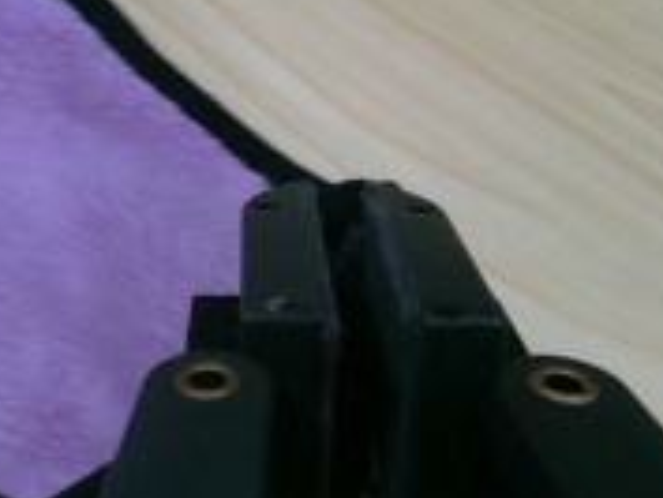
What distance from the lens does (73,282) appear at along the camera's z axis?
15.8 cm

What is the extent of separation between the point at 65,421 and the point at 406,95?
117mm

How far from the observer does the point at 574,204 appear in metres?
0.196

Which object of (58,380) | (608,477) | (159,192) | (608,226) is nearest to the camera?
(608,477)

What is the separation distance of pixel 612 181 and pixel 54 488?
0.143m

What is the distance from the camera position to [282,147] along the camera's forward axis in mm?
195

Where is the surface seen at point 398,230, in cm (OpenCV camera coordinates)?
(0.8, -0.2, 9.8)

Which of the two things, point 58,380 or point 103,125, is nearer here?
point 58,380

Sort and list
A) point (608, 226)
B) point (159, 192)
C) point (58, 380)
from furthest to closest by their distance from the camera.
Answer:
point (608, 226) > point (159, 192) > point (58, 380)

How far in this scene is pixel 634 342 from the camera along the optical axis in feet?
0.585

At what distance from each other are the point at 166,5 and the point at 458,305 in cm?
16.4

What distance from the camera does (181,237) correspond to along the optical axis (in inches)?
6.57

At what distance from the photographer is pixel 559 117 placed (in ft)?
0.690

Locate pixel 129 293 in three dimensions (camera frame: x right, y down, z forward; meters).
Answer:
(-0.040, 0.009, 0.158)

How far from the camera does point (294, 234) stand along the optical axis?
97 mm

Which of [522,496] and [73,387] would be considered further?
[73,387]

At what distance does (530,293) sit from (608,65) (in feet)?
0.256

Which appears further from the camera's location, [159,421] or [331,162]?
[331,162]

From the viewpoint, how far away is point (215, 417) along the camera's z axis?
69 mm

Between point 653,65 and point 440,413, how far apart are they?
0.175 meters

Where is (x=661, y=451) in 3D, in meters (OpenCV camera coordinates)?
(0.025, 0.016, 0.067)

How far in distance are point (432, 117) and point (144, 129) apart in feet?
0.238

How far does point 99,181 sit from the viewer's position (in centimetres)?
17.0
